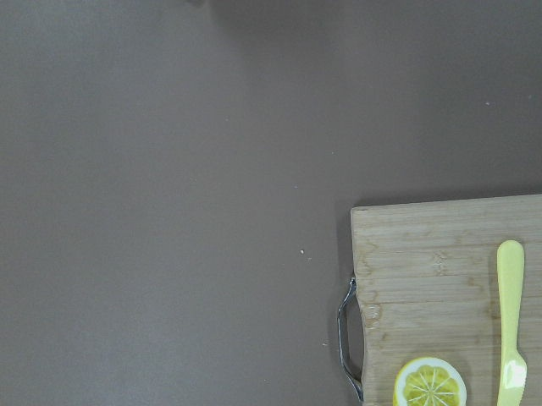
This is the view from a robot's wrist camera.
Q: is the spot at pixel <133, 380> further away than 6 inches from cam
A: yes
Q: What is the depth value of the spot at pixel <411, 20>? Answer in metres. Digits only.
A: 0.344
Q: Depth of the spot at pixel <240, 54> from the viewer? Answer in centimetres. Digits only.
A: 35.9
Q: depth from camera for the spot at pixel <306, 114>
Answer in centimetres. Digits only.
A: 35.7
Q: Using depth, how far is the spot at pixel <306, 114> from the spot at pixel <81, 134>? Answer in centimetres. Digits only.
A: 21.5
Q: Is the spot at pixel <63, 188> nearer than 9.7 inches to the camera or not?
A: no
